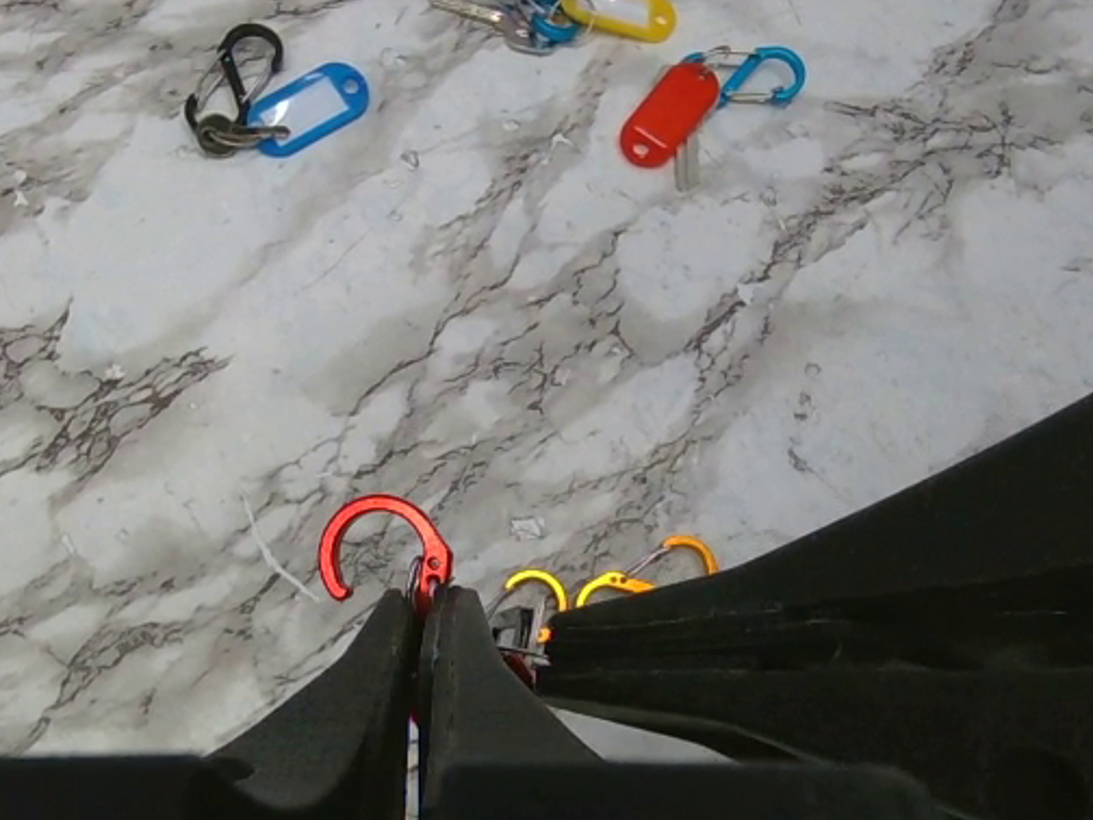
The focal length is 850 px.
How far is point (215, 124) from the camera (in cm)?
30.2
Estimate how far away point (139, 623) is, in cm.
26.3
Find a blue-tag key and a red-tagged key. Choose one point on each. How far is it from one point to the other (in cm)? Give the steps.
Blue-tag key: pixel (326, 100), depth ≈ 31.2 cm
Red-tagged key: pixel (684, 96), depth ≈ 32.2 cm
Gap across the image ≈ 13.5 cm
Depth gap = 32.2 − 31.2 = 1.0 cm
Distance = √(gap across the image² + depth gap²) = √(13.5² + 1.0²) = 13.5 cm
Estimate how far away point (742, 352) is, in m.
0.305
